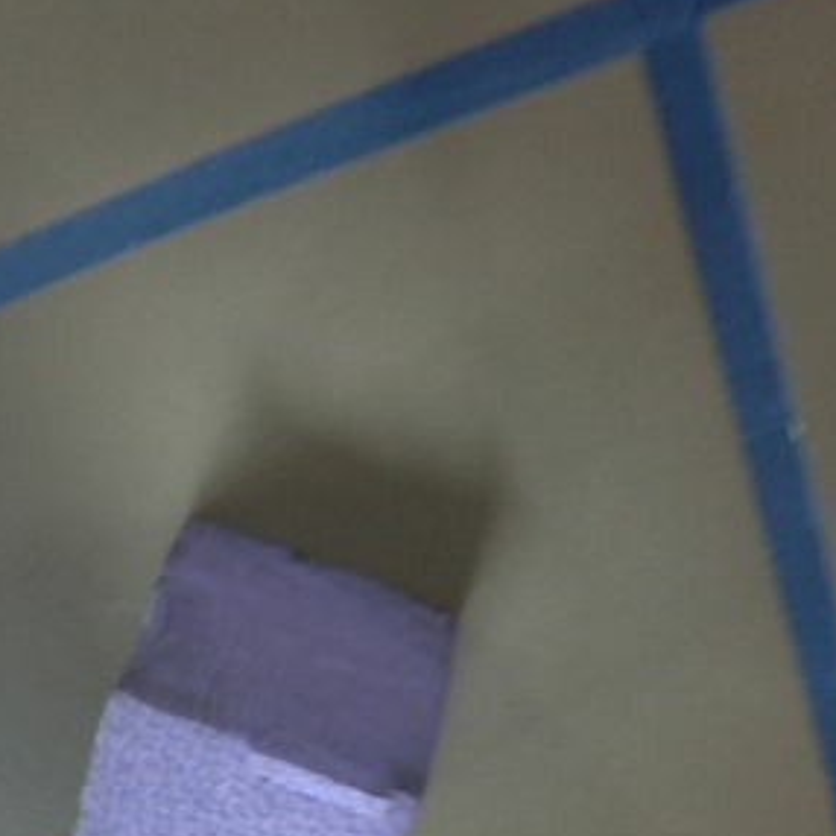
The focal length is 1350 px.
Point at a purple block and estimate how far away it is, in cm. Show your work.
Pixel: (267, 738)
Opposite edges: (103, 717), (404, 831)
Apparent size = √((404 - 103)² + (831 - 717)²) = 322 px
Actual size ≈ 5.3 cm
Depth = focal length × actual size / apparent size = 1350 × 5.3 / 322 = 22.2 cm
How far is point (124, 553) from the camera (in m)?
0.274
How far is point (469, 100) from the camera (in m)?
0.221
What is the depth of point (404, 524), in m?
0.260
